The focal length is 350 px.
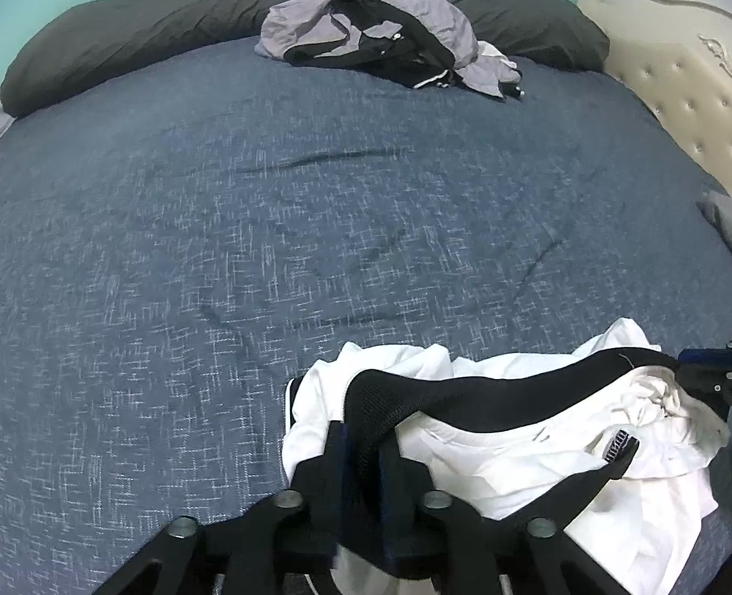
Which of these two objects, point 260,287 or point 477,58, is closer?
point 260,287

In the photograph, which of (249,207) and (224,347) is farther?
(249,207)

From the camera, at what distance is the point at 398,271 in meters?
0.28

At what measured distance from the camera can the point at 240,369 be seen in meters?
0.22

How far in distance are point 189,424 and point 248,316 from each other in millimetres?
87

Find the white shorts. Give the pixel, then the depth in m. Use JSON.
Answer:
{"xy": [573, 463], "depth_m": 0.150}

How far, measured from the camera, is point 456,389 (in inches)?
6.01

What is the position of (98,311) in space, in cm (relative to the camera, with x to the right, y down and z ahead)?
(-21.9, 0.4, 22.3)

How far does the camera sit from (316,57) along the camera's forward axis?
54.2cm

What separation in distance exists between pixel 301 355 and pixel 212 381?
0.208 feet

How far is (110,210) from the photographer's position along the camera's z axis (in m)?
0.29

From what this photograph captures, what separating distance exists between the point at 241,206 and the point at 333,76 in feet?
1.22

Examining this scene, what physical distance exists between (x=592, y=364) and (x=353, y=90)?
1.616 feet

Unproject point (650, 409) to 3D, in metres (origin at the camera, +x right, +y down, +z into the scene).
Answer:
(0.193, 0.067, 0.166)

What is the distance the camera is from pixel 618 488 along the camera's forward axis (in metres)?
0.13

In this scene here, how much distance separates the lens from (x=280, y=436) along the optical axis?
0.20 meters

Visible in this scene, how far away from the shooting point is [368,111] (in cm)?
43.3

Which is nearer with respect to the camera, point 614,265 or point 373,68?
point 614,265
